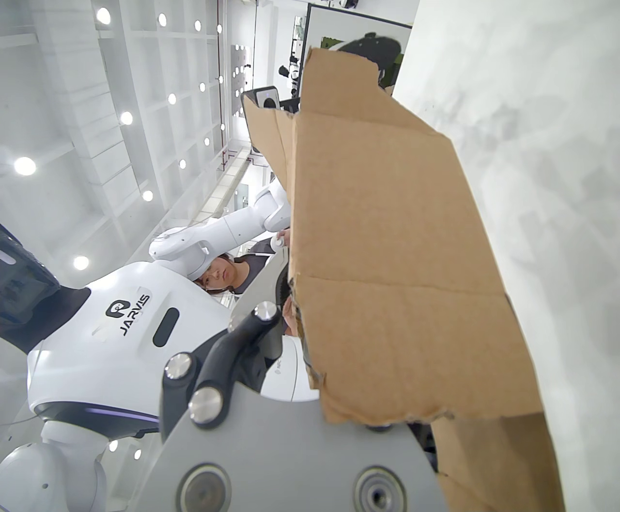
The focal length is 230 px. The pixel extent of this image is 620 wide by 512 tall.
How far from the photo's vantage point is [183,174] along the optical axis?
5.928 m

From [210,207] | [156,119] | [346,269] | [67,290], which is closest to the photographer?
[346,269]

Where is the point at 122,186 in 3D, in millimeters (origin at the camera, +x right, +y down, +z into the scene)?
(-3479, -1132, 4385)

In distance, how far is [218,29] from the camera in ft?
19.139

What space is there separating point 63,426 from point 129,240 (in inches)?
211.27

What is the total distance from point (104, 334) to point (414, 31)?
2.518 ft

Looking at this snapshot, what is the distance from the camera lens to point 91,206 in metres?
4.036

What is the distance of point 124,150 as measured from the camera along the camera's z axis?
14.273ft

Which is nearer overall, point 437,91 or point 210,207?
point 437,91

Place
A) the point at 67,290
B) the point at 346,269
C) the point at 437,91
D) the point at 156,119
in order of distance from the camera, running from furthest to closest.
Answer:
the point at 156,119 → the point at 67,290 → the point at 437,91 → the point at 346,269

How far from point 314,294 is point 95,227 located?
17.590ft

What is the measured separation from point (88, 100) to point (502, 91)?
5553 millimetres

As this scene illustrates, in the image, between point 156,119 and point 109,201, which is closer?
point 109,201

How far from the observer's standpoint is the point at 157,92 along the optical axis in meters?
4.700

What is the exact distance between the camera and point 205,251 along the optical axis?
23.96 inches

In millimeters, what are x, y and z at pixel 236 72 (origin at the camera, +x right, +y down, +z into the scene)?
(-1824, -4828, 6290)

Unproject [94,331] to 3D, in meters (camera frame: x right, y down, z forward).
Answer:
(-0.306, 0.129, 0.326)

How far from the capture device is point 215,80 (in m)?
6.404

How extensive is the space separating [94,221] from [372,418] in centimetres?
546.5

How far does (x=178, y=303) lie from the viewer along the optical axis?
0.415 m

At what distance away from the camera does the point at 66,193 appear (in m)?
3.618

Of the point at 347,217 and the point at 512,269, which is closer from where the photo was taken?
the point at 347,217

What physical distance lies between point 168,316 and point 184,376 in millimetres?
383
